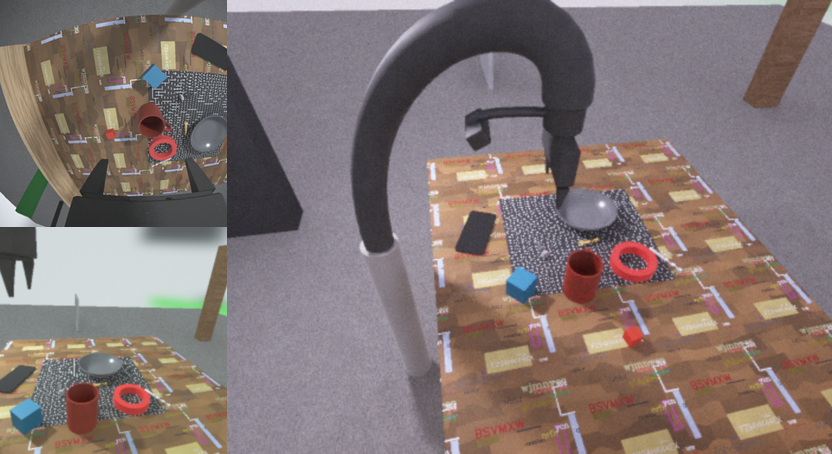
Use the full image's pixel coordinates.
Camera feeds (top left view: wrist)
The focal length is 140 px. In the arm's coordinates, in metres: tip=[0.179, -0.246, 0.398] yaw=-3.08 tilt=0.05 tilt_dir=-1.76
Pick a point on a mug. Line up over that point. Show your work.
Mug: pixel (152, 122)
Spot straight below the gripper: (139, 85)
Gap right in the image ~ 0.044 m
Gap up in the image ~ -0.133 m
Image right, in the arm's axes = (cos(yaw), sin(yaw)) = (cos(-3.08), sin(-3.08)) = (-0.998, -0.062)
Image up, in the arm's axes = (-sin(yaw), cos(yaw)) = (0.062, -0.998)
Move = gap right * image right + gap up * image up = 0.044 * (-0.998, -0.062) + (-0.133) * (0.062, -0.998) = (-0.052, 0.130) m
Target = tip + move = (0.179, -0.246) + (-0.052, 0.130) = (0.127, -0.116) m
Distance to move = sqrt((-0.052)**2 + 0.130**2) = 0.140 m
Lined up already (within 0.02 m)? 0.140 >= 0.02, so no
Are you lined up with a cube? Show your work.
Cube: pixel (154, 76)
Spot straight below the gripper: (139, 85)
Gap right in the image ~ 0.037 m
Gap up in the image ~ 0.038 m
Image right, in the arm's axes = (cos(yaw), sin(yaw)) = (cos(-3.08), sin(-3.08)) = (-0.998, -0.062)
Image up, in the arm's axes = (-sin(yaw), cos(yaw)) = (0.062, -0.998)
Move = gap right * image right + gap up * image up = 0.037 * (-0.998, -0.062) + 0.038 * (0.062, -0.998) = (-0.035, -0.040) m
Target = tip + move = (0.179, -0.246) + (-0.035, -0.040) = (0.144, -0.286) m
Distance to move = sqrt((-0.035)**2 + (-0.040)**2) = 0.053 m
Lined up (within 0.02 m)? 0.053 >= 0.02, so no
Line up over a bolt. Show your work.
Bolt: pixel (186, 96)
Spot straight below the gripper: (139, 85)
Gap right in the image ~ 0.153 m
Gap up in the image ~ -0.030 m
Image right, in the arm's axes = (cos(yaw), sin(yaw)) = (cos(-3.08), sin(-3.08)) = (-0.998, -0.062)
Image up, in the arm's axes = (-sin(yaw), cos(yaw)) = (0.062, -0.998)
Move = gap right * image right + gap up * image up = 0.153 * (-0.998, -0.062) + (-0.030) * (0.062, -0.998) = (-0.155, 0.020) m
Target = tip + move = (0.179, -0.246) + (-0.155, 0.020) = (0.024, -0.226) m
Distance to move = sqrt((-0.155)**2 + 0.020**2) = 0.156 m
Lined up already (within 0.02 m)? 0.156 >= 0.02, so no
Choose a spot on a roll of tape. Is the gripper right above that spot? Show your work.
Roll of tape: pixel (164, 155)
Spot straight below the gripper: (139, 85)
Gap right in the image ~ 0.103 m
Gap up in the image ~ -0.282 m
Image right, in the arm's axes = (cos(yaw), sin(yaw)) = (cos(-3.08), sin(-3.08)) = (-0.998, -0.062)
Image up, in the arm's axes = (-sin(yaw), cos(yaw)) = (0.062, -0.998)
Move = gap right * image right + gap up * image up = 0.103 * (-0.998, -0.062) + (-0.282) * (0.062, -0.998) = (-0.120, 0.275) m
Target = tip + move = (0.179, -0.246) + (-0.120, 0.275) = (0.059, 0.029) m
Distance to move = sqrt((-0.120)**2 + 0.275**2) = 0.300 m
Lined up (within 0.02 m)? 0.300 >= 0.02, so no
